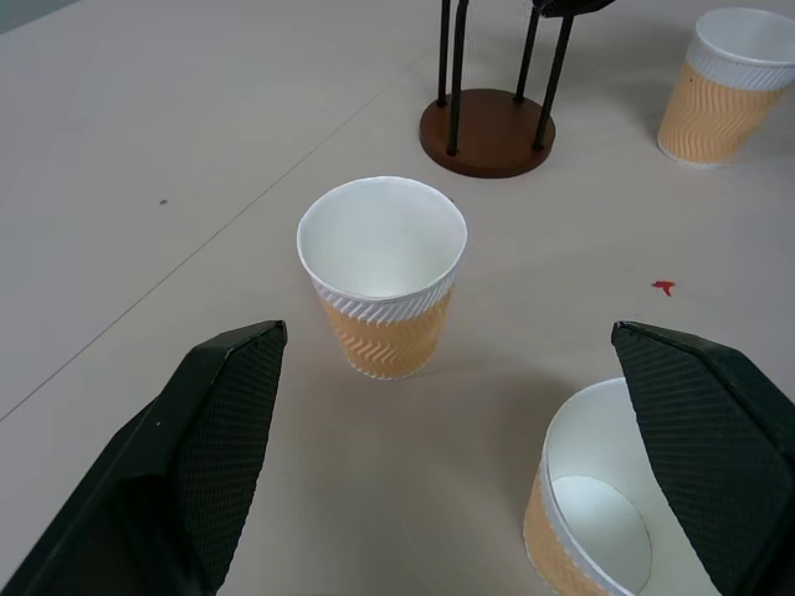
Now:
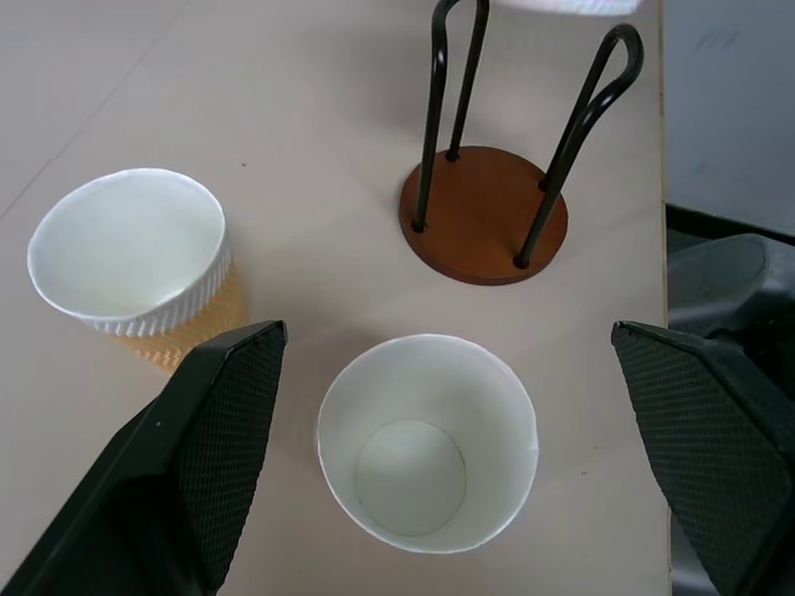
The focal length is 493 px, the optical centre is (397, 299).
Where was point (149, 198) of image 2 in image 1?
[393, 205]
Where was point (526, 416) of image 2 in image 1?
hidden
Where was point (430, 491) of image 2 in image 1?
[604, 561]
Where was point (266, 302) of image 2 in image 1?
[456, 327]
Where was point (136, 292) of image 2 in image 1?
[352, 288]
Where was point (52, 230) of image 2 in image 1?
[315, 215]
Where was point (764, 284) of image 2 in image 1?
out of view
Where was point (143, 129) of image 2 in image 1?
[368, 156]
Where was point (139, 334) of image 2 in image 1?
[366, 321]
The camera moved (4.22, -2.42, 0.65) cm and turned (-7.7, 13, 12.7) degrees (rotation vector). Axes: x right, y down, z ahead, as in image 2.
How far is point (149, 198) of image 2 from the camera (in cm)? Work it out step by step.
In image 1: (393, 205)
Lens distortion: small
With the camera's turn undone = (393, 205) rotated by (7.7, -13, -12.7) degrees = (247, 146)
Shift in x = 247 − 149 = 98 px
Pixels from centre = 247 − 397 = -150 px
Depth = (focal length × move right − pixels from centre × move ahead) ÷ shift = (493 × 4.22 − (-150) × 0.65) ÷ 98 = (2080.46 − (-97.5)) ÷ 98 = 2177.96 ÷ 98 = 22.2 cm
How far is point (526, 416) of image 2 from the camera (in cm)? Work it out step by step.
In image 1: hidden, so can't triangulate
Estimated depth ≈ 16.9 cm
